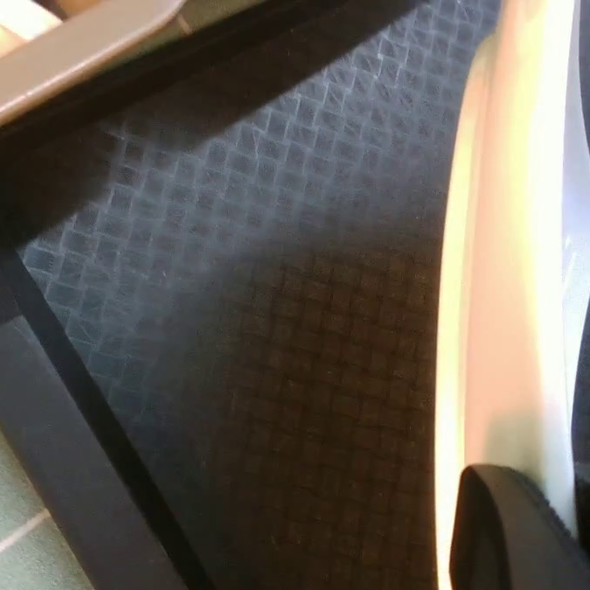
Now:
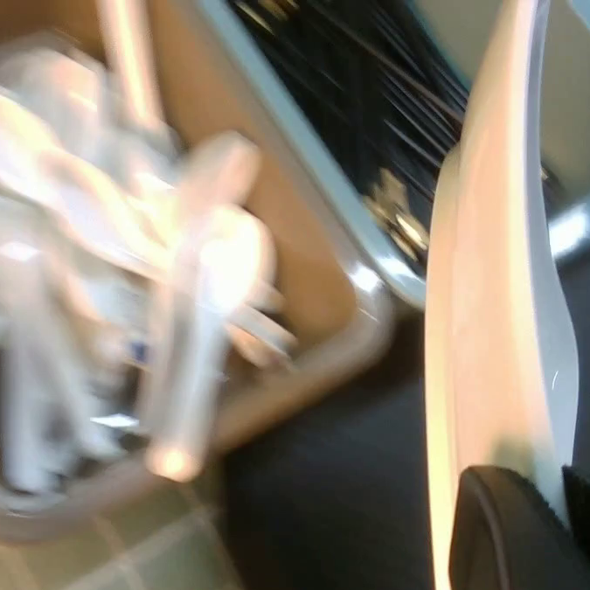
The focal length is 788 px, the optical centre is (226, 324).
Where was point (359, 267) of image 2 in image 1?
out of view
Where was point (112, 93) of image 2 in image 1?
out of view
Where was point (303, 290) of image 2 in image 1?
out of view
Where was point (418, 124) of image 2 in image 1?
out of view
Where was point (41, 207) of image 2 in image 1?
out of view
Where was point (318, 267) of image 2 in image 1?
out of view
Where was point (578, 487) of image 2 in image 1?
on the gripper
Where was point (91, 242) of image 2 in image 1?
out of view
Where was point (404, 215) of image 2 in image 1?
out of view
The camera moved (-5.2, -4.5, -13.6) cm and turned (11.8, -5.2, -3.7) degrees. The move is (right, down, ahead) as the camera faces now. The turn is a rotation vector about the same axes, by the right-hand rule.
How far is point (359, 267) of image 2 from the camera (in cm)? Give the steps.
In image 1: out of view, so can't triangulate
Depth ≈ 39.3 cm
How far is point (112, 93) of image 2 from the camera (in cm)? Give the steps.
In image 1: out of view, so can't triangulate
Depth ≈ 42.8 cm
